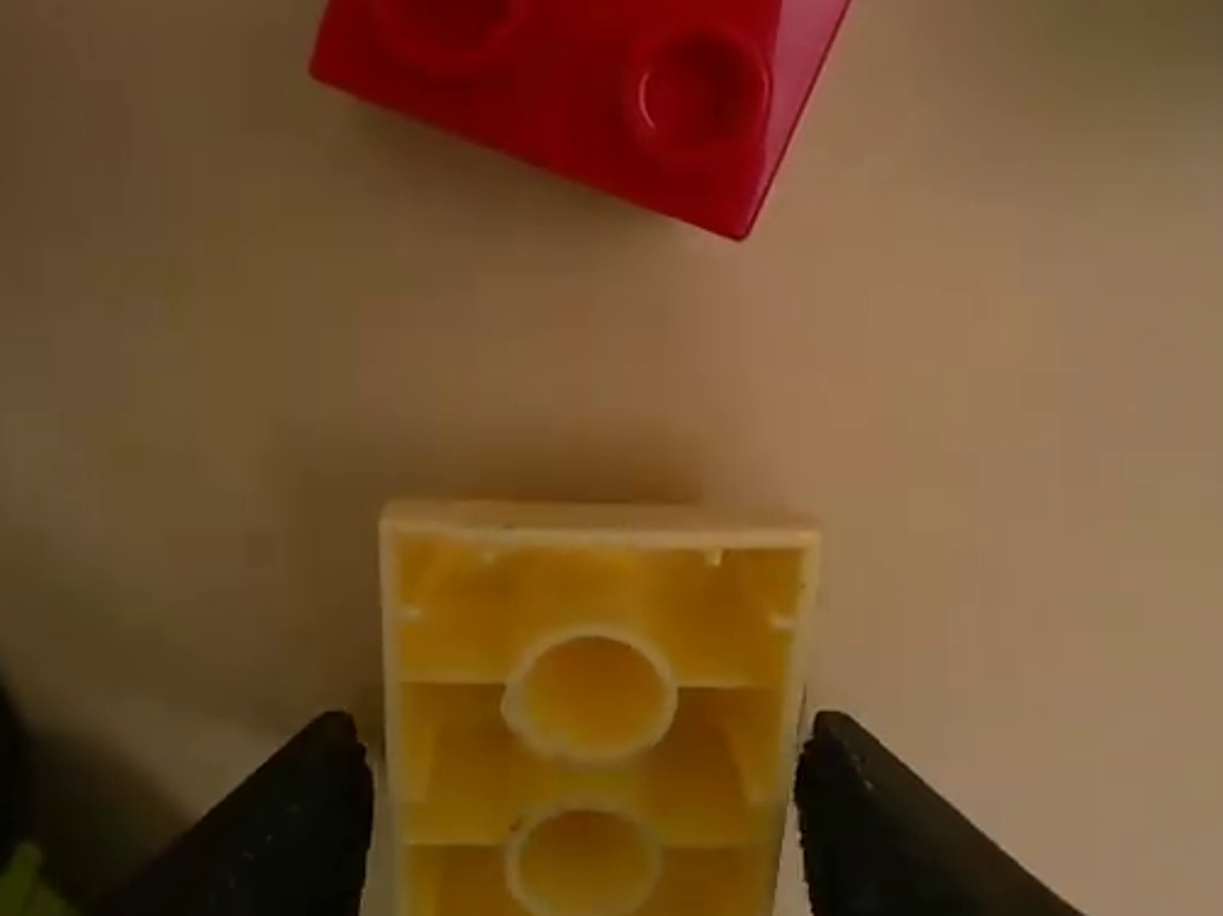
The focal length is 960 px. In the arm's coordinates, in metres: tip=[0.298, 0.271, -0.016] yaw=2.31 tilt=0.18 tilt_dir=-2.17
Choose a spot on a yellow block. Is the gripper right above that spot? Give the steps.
Yellow block: at (590, 763)
Where the gripper would land: (578, 766)
Error right in the image ≈ 0.001 m
Error up in the image ≈ 0.007 m
Image right, in the arm's axes = (cos(yaw), sin(yaw)) = (cos(2.31), sin(2.31)) = (-0.674, 0.739)
Image up, in the arm's axes = (-sin(yaw), cos(yaw)) = (-0.739, -0.674)
Move = error right · image right + error up · image up = 0.001 · (-0.674, 0.739) + 0.007 · (-0.739, -0.674) = (-0.006, -0.004) m
New position = tip + move = (0.298, 0.271) + (-0.006, -0.004) = (0.292, 0.267) m
Length of the move = √((-0.006)² + (-0.004)²) = 0.007 m
Lined up (within 0.02 m)? 0.007 < 0.02, so yes
